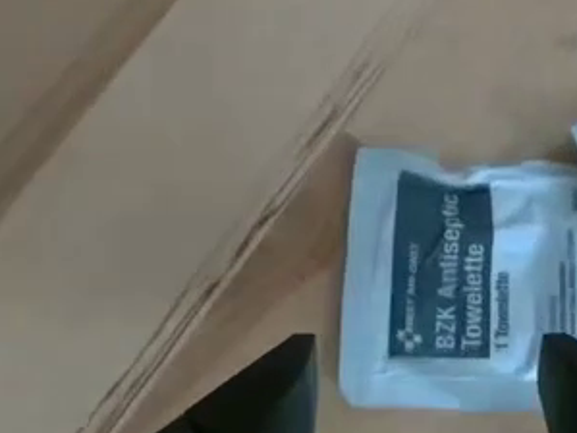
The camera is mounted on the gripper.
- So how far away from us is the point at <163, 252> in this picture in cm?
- Around 12.8 centimeters
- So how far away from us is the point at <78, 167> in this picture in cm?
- Around 13.2 centimeters
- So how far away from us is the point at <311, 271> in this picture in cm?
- Around 12.5 centimeters
